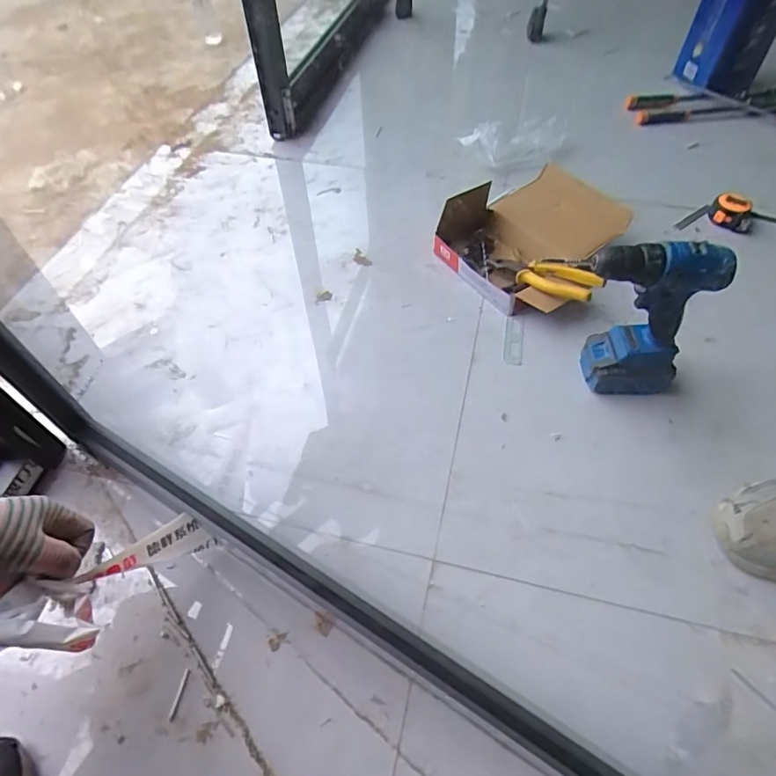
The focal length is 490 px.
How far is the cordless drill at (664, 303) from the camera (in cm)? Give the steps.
Edges: (575, 264), (737, 264)
Physical span ≈ 21.4 cm
Span in the image = 737 - 575 = 162 px
Depth = focal length · physical span / span in the image = 490 · 21.4 / 162 = 64.7 cm
